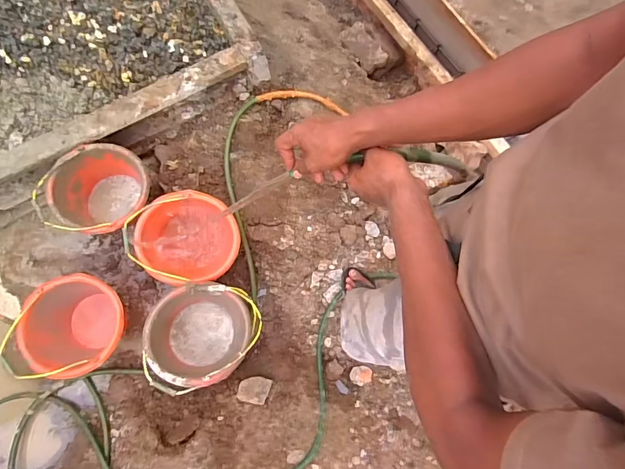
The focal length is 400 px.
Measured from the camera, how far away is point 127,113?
1296mm

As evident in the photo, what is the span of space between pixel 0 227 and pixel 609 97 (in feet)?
5.920

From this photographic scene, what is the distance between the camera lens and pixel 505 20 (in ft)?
5.754

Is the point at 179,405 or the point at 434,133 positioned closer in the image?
the point at 434,133

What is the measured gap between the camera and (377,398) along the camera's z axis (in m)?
1.399

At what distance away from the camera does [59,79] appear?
1.380 metres

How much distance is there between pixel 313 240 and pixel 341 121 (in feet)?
3.161

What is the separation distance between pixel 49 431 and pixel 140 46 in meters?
1.337

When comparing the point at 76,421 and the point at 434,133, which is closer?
the point at 434,133

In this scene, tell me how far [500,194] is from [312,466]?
123.9 centimetres

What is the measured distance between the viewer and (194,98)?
1457 millimetres

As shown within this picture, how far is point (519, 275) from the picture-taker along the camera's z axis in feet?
0.930

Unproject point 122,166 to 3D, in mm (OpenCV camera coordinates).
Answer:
(-668, -240, 1410)

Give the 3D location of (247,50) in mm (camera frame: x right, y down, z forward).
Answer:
(-220, -619, 1345)

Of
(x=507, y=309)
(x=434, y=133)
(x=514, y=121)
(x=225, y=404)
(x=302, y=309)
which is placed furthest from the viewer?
(x=302, y=309)

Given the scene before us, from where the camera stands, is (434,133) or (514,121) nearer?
(514,121)

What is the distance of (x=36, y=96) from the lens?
1.377 metres

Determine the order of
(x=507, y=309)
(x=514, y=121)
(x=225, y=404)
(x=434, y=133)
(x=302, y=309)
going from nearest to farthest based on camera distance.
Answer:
(x=507, y=309)
(x=514, y=121)
(x=434, y=133)
(x=225, y=404)
(x=302, y=309)

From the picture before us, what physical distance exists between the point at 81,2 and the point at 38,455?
1557 mm

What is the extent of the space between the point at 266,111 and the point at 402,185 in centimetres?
113.3

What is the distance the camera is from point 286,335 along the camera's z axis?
1412 mm

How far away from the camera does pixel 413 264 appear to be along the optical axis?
1.325 ft

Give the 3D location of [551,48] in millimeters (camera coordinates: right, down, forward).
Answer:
(211, -165, 354)
